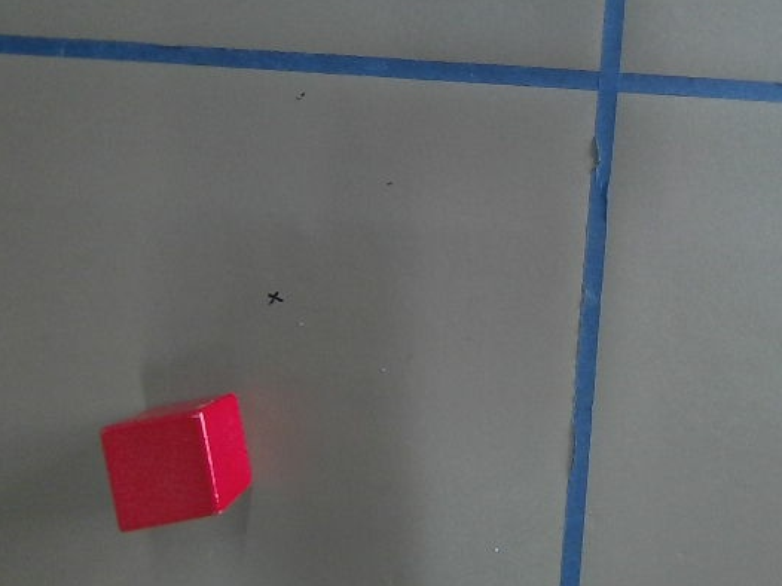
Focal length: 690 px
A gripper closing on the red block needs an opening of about 63 mm.
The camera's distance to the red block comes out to 313 mm.
